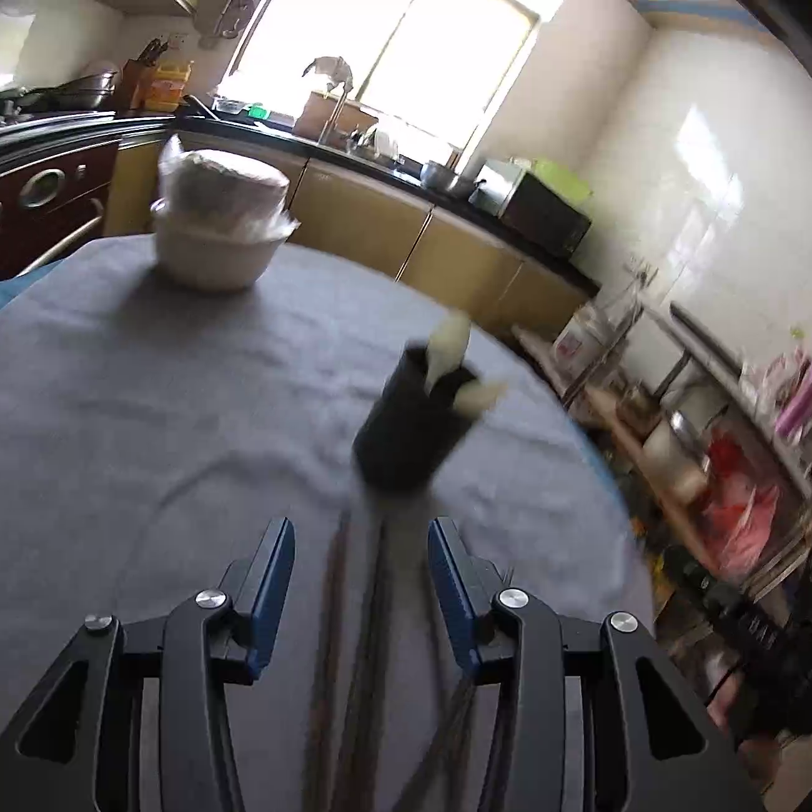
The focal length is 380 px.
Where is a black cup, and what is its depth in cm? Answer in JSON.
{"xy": [408, 432], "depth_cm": 27.4}
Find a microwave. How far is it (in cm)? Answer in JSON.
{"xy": [509, 193], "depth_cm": 121.4}
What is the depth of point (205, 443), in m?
0.270
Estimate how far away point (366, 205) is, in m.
1.029
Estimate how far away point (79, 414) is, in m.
0.233
